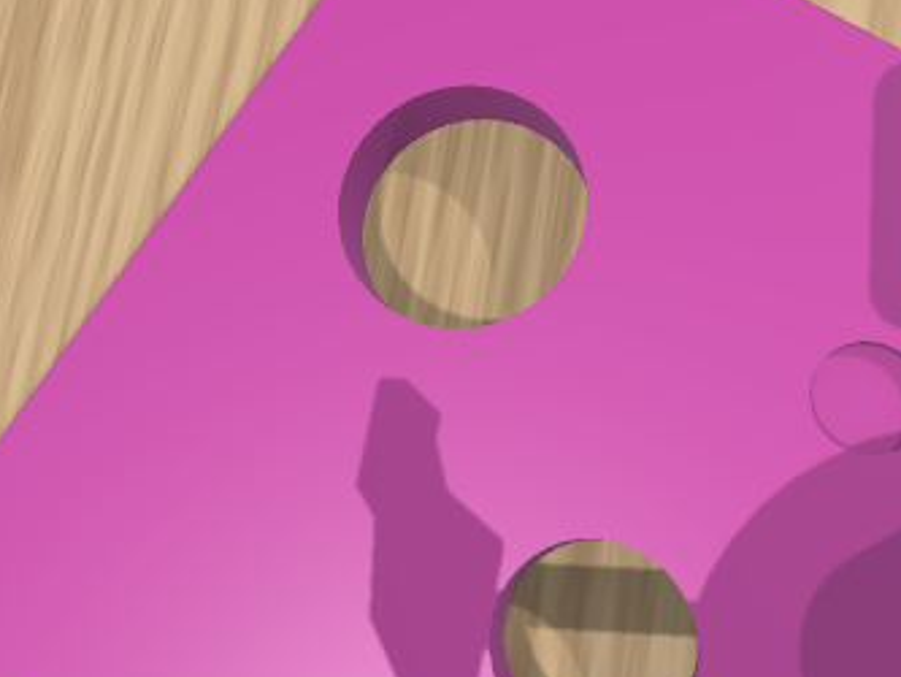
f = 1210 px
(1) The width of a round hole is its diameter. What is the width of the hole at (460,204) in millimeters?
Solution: 46
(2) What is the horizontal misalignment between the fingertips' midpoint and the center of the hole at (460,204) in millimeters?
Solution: 69
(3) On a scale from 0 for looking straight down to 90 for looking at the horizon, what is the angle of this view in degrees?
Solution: 14
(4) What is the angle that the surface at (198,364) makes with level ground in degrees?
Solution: 0
